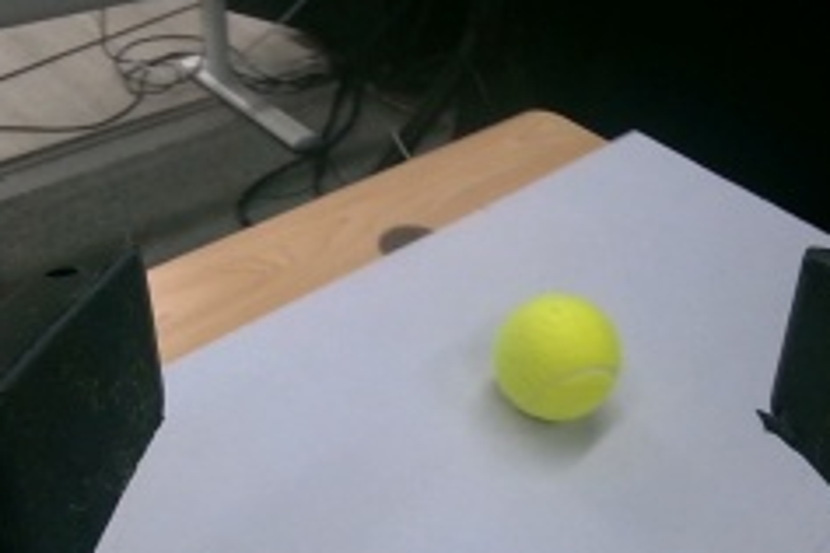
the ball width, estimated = 0.065 meters.
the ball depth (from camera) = 0.374 meters.
